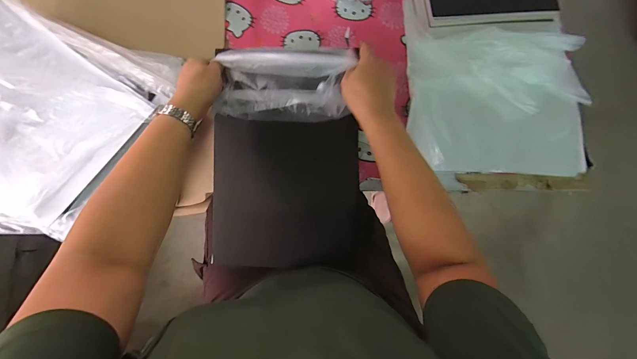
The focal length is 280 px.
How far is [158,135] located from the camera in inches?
13.76

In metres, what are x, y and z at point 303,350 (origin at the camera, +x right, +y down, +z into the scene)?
(-0.012, 0.137, 0.223)

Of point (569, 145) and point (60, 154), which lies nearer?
point (60, 154)

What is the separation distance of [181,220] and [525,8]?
1366 millimetres

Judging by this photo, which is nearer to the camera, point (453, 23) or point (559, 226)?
point (453, 23)

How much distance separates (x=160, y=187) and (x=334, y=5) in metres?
0.527

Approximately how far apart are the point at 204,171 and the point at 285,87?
217mm

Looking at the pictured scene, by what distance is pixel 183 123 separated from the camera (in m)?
0.373

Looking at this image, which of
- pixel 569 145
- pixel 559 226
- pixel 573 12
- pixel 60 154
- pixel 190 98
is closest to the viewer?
pixel 190 98

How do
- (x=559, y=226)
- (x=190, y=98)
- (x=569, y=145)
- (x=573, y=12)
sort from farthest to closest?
(x=573, y=12)
(x=559, y=226)
(x=569, y=145)
(x=190, y=98)

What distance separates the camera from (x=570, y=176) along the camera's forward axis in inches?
21.03

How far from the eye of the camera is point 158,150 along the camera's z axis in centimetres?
34.5

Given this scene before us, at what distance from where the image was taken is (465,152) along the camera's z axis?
558mm

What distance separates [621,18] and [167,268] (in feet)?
8.194

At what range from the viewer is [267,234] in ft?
1.966

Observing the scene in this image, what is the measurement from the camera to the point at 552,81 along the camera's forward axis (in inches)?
21.82

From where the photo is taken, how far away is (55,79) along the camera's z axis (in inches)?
19.29

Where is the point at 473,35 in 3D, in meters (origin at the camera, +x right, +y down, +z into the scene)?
(0.305, -0.284, 0.547)

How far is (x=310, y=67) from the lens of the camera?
0.415 metres

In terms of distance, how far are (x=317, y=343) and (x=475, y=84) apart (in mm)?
551

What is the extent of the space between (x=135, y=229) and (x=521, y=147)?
65.6 cm

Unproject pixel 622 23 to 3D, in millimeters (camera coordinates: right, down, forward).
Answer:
(1521, -778, 1385)

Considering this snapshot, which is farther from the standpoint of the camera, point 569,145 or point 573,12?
point 573,12
